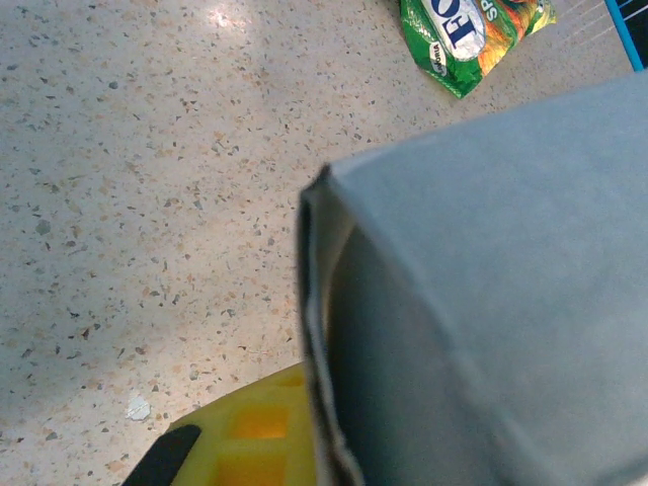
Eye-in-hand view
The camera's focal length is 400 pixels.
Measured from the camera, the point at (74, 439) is 5.0 in away.
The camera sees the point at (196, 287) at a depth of 6.2 in.
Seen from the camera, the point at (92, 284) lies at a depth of 5.5 in.
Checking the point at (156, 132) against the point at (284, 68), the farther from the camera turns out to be the point at (284, 68).
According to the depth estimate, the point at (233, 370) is 6.3 in from the camera.
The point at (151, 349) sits 5.7 in from the camera.
